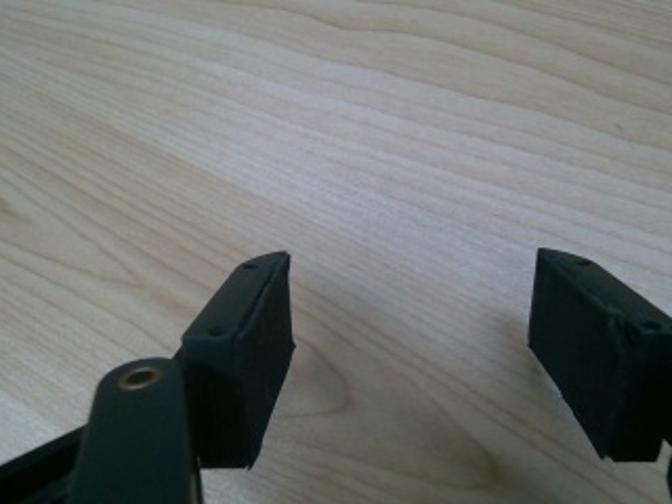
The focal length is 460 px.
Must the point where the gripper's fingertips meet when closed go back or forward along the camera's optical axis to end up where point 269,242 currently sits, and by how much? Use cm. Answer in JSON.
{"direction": "forward", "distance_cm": 2.1}

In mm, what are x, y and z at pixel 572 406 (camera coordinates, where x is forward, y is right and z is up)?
(78, 42, -28)

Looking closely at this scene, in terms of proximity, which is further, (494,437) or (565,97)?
(565,97)

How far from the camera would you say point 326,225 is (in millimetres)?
132

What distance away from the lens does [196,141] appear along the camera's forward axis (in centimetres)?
15.0

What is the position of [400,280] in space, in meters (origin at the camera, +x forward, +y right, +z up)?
(0.122, 0.017, -0.008)

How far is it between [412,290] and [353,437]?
0.129 feet

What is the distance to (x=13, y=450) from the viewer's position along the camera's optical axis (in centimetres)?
12.0

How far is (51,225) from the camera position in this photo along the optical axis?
14.5 cm

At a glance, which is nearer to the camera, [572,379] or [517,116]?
[572,379]

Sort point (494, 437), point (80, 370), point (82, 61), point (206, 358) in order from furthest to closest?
point (82, 61) > point (80, 370) > point (494, 437) > point (206, 358)

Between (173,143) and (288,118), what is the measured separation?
38mm

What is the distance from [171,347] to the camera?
0.408 ft

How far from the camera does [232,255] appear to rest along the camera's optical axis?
0.132 metres

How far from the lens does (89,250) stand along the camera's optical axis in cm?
13.9

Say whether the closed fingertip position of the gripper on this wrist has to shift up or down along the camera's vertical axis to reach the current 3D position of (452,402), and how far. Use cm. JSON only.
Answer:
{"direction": "down", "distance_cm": 3.0}

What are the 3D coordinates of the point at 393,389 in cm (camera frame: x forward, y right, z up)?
(11.1, 1.4, -3.4)

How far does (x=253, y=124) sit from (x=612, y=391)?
0.410 ft

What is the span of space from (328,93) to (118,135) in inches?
2.77

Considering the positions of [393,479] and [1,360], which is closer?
[393,479]

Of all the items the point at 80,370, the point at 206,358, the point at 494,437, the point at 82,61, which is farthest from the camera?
the point at 82,61

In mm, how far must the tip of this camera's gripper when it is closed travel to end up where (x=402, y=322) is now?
13

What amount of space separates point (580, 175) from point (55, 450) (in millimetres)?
134

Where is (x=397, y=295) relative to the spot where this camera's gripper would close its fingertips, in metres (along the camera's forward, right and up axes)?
(0.009, -0.002, -0.005)

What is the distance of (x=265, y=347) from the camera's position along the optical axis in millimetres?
79

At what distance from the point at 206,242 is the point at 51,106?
0.082 m

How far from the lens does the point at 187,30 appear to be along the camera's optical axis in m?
0.171
